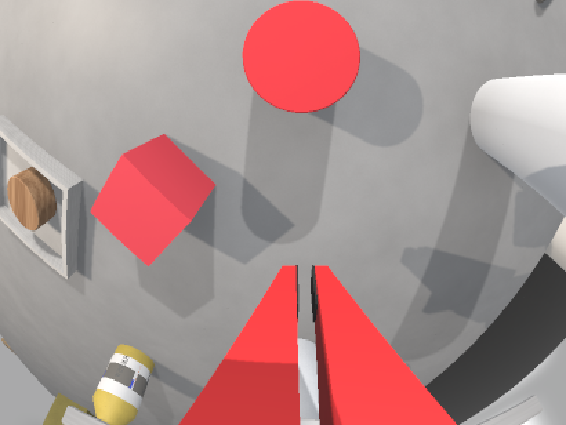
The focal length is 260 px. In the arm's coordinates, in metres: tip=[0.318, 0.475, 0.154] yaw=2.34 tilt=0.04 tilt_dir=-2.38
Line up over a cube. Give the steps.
Cube: at (151, 196)
Spot straight below the gripper: (299, 198)
Gap right in the image ≈ -0.070 m
Gap up in the image ≈ 0.020 m
Image right, in the arm's axes = (cos(yaw), sin(yaw)) = (cos(2.34), sin(2.34)) = (-0.696, 0.718)
Image up, in the arm's axes = (-sin(yaw), cos(yaw)) = (-0.718, -0.696)
Move = gap right × image right + gap up × image up = -0.070 × (-0.696, 0.718) + 0.020 × (-0.718, -0.696) = (0.034, -0.064) m
Target = tip + move = (0.318, 0.475) + (0.034, -0.064) = (0.352, 0.411) m
Length of the move = √(0.034² + (-0.064)²) = 0.072 m
Lined up before moving (within 0.02 m)? 0.072 ≥ 0.02, so no
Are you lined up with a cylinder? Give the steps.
Cylinder: at (301, 57)
Spot straight below the gripper: (299, 198)
Gap right in the image ≈ -0.003 m
Gap up in the image ≈ 0.078 m
Image right, in the arm's axes = (cos(yaw), sin(yaw)) = (cos(2.34), sin(2.34)) = (-0.696, 0.718)
Image up, in the arm's axes = (-sin(yaw), cos(yaw)) = (-0.718, -0.696)
Move = gap right × image right + gap up × image up = -0.003 × (-0.696, 0.718) + 0.078 × (-0.718, -0.696) = (-0.054, -0.056) m
Target = tip + move = (0.318, 0.475) + (-0.054, -0.056) = (0.264, 0.419) m
Length of the move = √((-0.054)² + (-0.056)²) = 0.078 m
Lined up (within 0.02 m)? 0.078 ≥ 0.02, so no
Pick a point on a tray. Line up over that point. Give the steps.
Tray: at (54, 171)
Spot straight below the gripper: (299, 198)
Gap right in the image ≈ -0.181 m
Gap up in the image ≈ 0.020 m
Image right, in the arm's axes = (cos(yaw), sin(yaw)) = (cos(2.34), sin(2.34)) = (-0.696, 0.718)
Image up, in the arm's axes = (-sin(yaw), cos(yaw)) = (-0.718, -0.696)
Move = gap right × image right + gap up × image up = -0.181 × (-0.696, 0.718) + 0.020 × (-0.718, -0.696) = (0.112, -0.144) m
Target = tip + move = (0.318, 0.475) + (0.112, -0.144) = (0.430, 0.331) m
Length of the move = √(0.112² + (-0.144)²) = 0.182 m
Lined up before moving (within 0.02 m)? 0.182 ≥ 0.02, so no
